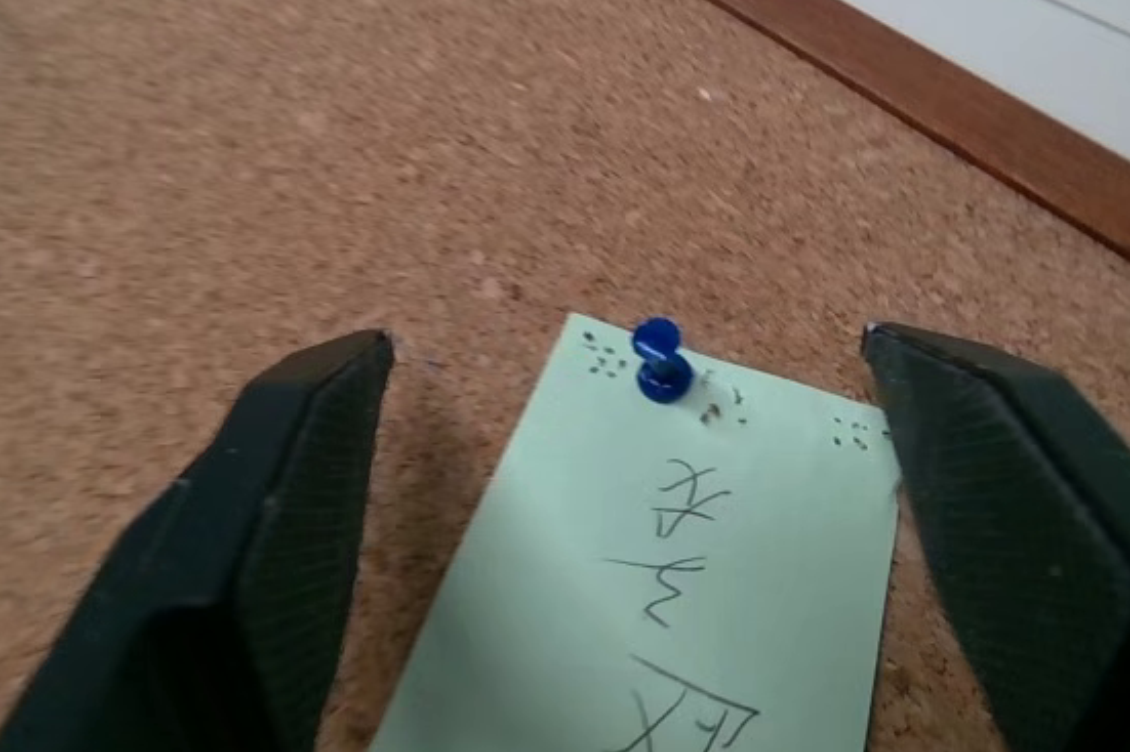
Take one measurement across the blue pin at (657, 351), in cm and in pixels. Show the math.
Real span ≈ 1.2 cm
Endpoints: (647, 319), (672, 399)
Span in pixels = sqrt((672 - 647)^2 + (399 - 319)^2) = 84 px
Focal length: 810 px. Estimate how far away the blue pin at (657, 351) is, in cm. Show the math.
Distance = focal length * real span / span in pixels = 810 * 1.2 / 84 = 11.6 cm
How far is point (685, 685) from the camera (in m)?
0.092
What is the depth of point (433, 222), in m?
0.135
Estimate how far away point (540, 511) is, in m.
0.105
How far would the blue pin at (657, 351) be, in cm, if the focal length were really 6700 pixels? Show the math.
Distance = focal length * real span / span in pixels = 6700 * 1.2 / 84 = 95.7 cm
